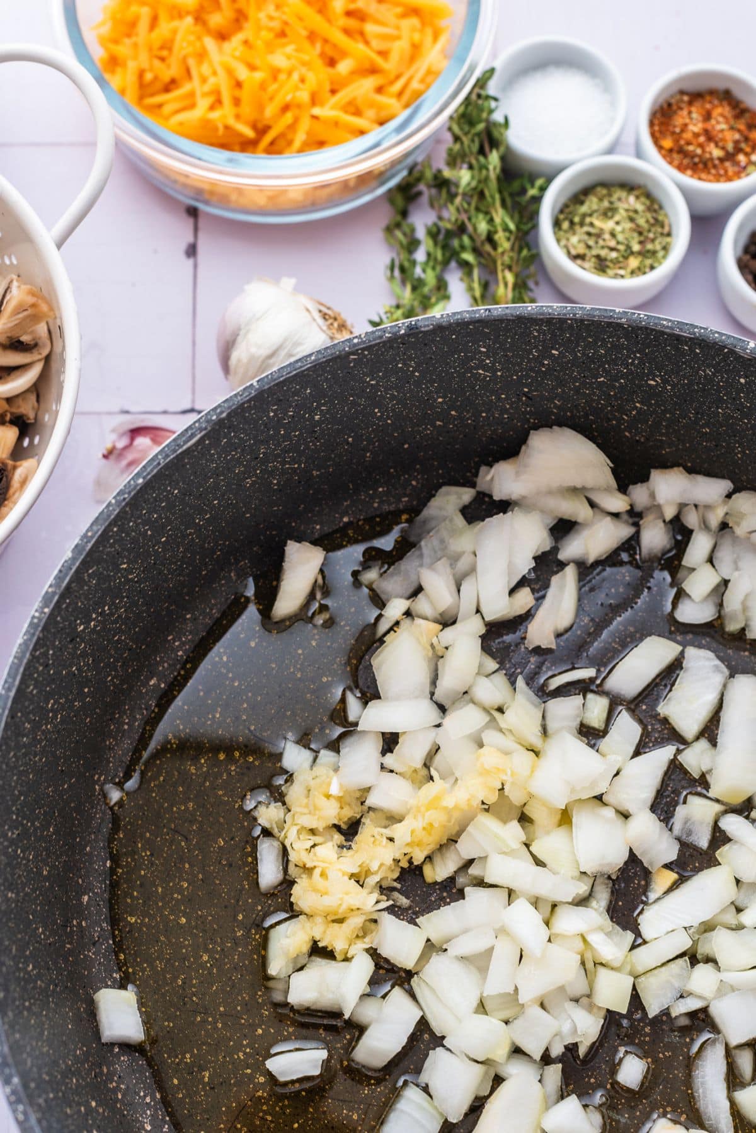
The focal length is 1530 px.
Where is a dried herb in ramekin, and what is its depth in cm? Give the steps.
Pixel: (615, 230)
Edge pixels: (554, 222), (671, 239)
Apparent size = sqrt((671 - 554)^2 + (239 - 222)^2) = 118 px
Real size ≈ 5.2 cm
Distance from the camera = focal length * real size / apparent size = 1530 * 5.2 / 118 = 67.4 cm
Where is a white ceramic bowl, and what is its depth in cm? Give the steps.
Pixel: (600, 283)
Edge pixels: (592, 305), (630, 157)
Apparent size = sqrt((630 - 592)^2 + (305 - 157)^2) = 153 px
Real size ≈ 6.7 cm
Distance from the camera = focal length * real size / apparent size = 1530 * 6.7 / 153 = 67.0 cm
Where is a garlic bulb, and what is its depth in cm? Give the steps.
Pixel: (273, 329)
Edge pixels: (218, 349), (332, 308)
Apparent size = sqrt((332 - 218)^2 + (349 - 308)^2) = 121 px
Real size ≈ 5.2 cm
Distance from the camera = focal length * real size / apparent size = 1530 * 5.2 / 121 = 65.8 cm
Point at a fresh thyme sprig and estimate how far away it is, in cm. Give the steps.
Pixel: (463, 220)
Edge pixels: (436, 310), (491, 72)
Apparent size = sqrt((491 - 436)^2 + (310 - 72)^2) = 244 px
Real size ≈ 10.8 cm
Distance from the camera = focal length * real size / apparent size = 1530 * 10.8 / 244 = 67.7 cm
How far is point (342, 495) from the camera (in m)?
0.672
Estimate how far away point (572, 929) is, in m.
0.614
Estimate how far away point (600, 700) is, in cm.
64.9
